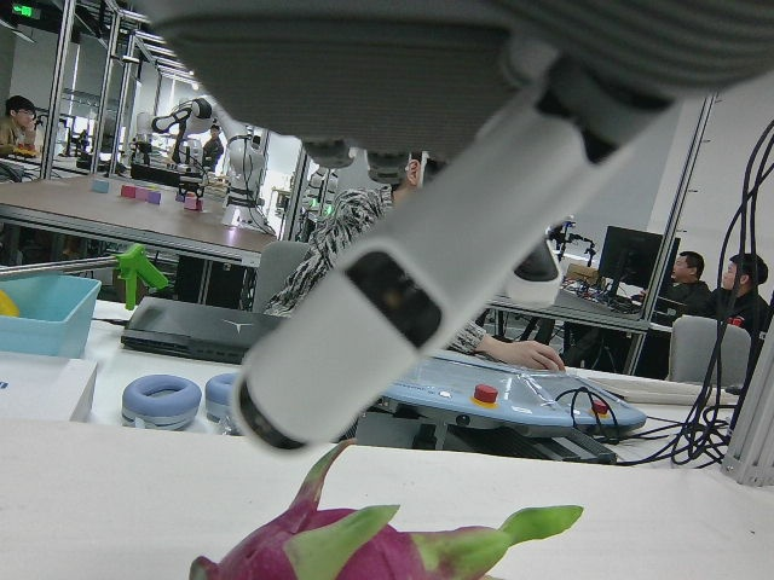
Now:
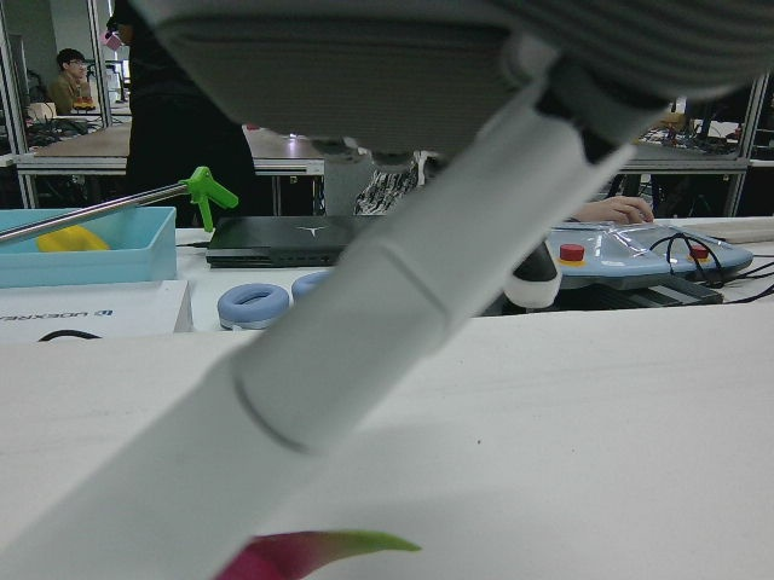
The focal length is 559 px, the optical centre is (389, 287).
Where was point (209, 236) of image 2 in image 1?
[129, 314]
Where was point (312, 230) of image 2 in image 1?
[237, 325]
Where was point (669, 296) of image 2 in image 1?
[569, 449]
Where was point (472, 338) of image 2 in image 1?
[381, 470]
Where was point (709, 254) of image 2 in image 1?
[608, 410]
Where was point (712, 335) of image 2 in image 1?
[604, 496]
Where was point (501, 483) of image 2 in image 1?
out of view
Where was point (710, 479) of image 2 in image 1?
out of view
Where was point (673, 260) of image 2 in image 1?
[576, 411]
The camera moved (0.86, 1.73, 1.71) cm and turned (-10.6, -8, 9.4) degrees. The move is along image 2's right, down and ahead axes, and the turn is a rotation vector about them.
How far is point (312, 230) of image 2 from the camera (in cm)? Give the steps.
Match in image 1: (237, 325)
Lens distortion: small
With the camera's turn undone = (237, 325) rotated by (10.6, 8, -9.4) degrees = (318, 239)
Parallax in y = 239 - 230 = 9 px, too small to triangulate
Estimated depth: about 105.4 cm
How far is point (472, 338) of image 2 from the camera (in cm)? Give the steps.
Match in image 1: (381, 470)
Lens distortion: small
With the camera's turn undone = (381, 470) rotated by (10.6, 8, -9.4) degrees = (479, 355)
Parallax in y = 355 - 338 = 17 px
Pixels from centre = 355 - 287 = 68 px
Depth = (focal length * move down - pixels from centre * move ahead) / parallax = (559 * 1.73 - 68 * 1.71) / 17 = (967.07 - 116.28) / 17 = 850.79 / 17 = 50.0 cm
